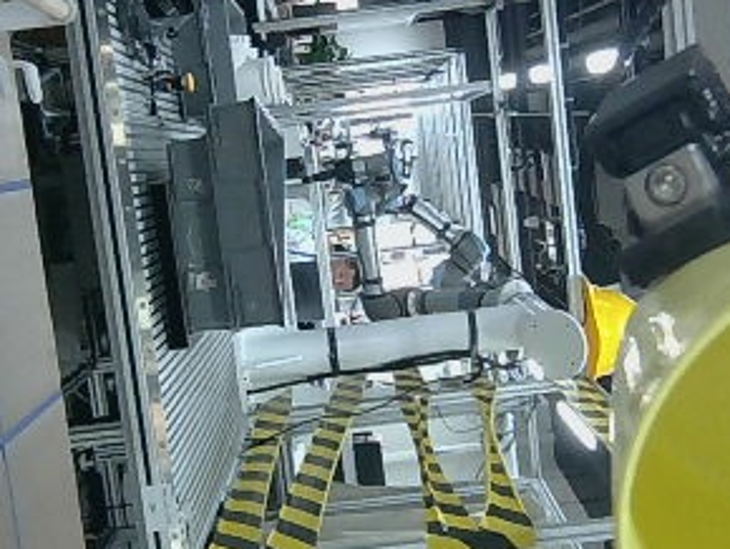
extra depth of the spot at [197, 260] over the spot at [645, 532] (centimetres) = 182.6
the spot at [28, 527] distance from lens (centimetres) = 115.3
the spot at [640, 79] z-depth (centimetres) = 28.2
